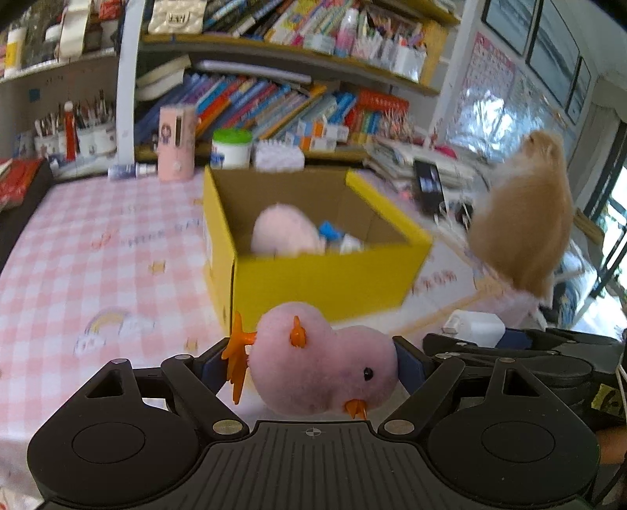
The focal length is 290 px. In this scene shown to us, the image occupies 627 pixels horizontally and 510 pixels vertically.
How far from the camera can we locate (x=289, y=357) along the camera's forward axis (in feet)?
0.360

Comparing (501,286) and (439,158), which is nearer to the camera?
(501,286)

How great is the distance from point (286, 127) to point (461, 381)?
0.819m

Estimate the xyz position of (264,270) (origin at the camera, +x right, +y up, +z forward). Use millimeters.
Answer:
(-43, 0, 249)

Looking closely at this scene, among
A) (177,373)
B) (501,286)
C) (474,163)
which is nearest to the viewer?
(177,373)

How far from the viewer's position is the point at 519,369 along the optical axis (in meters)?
0.078

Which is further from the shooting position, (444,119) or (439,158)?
(444,119)

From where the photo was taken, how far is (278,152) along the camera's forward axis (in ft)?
2.181

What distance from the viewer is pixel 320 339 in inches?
4.52

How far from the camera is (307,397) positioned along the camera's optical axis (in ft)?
0.361

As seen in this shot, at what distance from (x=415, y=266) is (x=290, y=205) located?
22.5cm

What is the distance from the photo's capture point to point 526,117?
148.7cm

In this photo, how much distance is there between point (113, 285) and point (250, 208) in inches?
9.24

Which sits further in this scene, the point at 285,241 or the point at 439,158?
the point at 439,158

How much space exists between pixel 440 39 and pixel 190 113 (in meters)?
0.838

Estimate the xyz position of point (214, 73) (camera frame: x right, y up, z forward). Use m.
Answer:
(-0.252, 0.493, 0.581)

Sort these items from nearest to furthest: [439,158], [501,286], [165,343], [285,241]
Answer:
[165,343] < [285,241] < [501,286] < [439,158]

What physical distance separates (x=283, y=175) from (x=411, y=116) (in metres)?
0.750

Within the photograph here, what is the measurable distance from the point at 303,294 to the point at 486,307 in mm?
363

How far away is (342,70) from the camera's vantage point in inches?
29.75

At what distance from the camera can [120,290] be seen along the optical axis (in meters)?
0.314

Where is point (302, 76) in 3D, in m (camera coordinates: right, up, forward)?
(-0.034, 0.531, 0.673)

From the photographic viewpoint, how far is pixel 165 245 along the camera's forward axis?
400 mm
